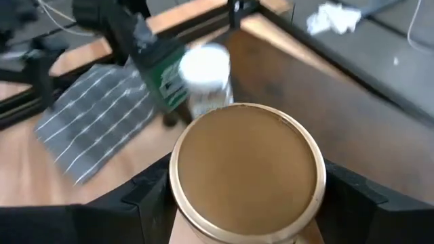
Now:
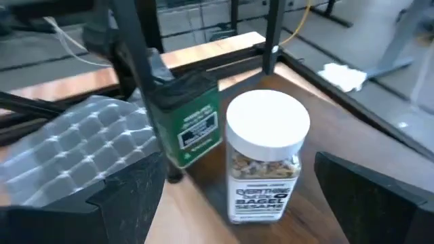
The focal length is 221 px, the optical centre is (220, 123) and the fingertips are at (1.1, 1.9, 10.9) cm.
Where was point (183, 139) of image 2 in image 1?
[164, 90]
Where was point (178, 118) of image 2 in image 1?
[157, 74]
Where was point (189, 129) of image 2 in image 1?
[168, 82]
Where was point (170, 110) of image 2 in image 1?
[151, 67]
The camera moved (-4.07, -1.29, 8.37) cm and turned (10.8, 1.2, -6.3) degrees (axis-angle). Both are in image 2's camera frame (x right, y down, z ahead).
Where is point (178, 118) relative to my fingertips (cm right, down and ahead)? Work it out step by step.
Match in image 1: (157, 74)
Lens distortion: small
Corrected for the turn = (157, 74) rotated by (-10.8, -1.2, 6.3) degrees = (157, 110)
Disparity in x = 157 - 178 = -21 px
Pixels from centre = 157 - 220 = -63 px
Depth = (focal length · move right - pixels from centre · move ahead) / disparity = (221 · (-4.07) - (-63) · 8.37) / (-21) = (-899.47 - (-527.31)) / (-21) = -372.16 / (-21) = 17.7 cm
Right of the camera = (x - centre x) · depth / focal length = (178 - 220) · 17.7 / 221 = -3.4 cm
Down from the camera = (y - centre y) · depth / focal length = (118 - 123) · 17.7 / 221 = -0.4 cm
Offset = (right, down, depth) - fingertips = (-3.4, -0.4, 17.7) - (1.1, 1.9, 10.9) = (-4.5, -2.3, 6.8) cm
If I closed now, would that point be between the fingertips? no
